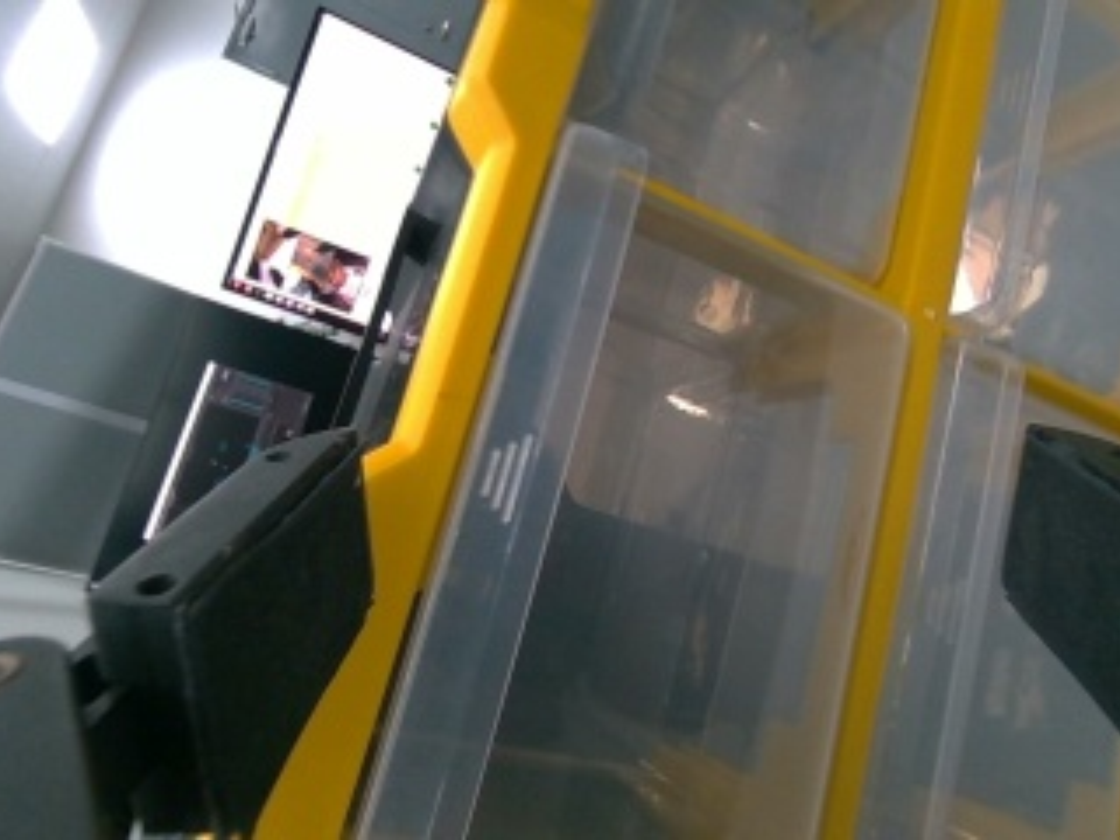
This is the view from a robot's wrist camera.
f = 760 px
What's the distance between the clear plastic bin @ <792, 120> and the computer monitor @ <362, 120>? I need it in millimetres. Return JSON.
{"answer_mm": 1633}
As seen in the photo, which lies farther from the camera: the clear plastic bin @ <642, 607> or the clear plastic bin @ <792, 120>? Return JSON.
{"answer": "clear plastic bin @ <792, 120>"}
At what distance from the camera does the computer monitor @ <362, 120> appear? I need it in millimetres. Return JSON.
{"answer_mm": 1591}
